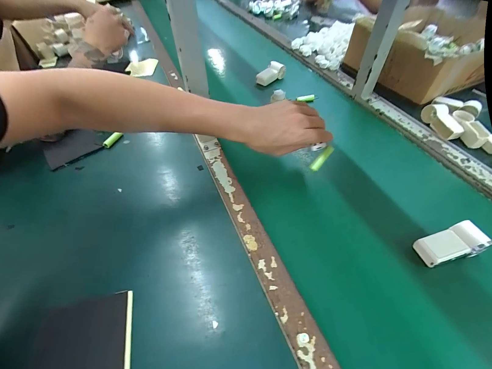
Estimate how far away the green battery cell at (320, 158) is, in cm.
41.4
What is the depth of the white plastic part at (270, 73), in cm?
69.6
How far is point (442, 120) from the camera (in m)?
0.499
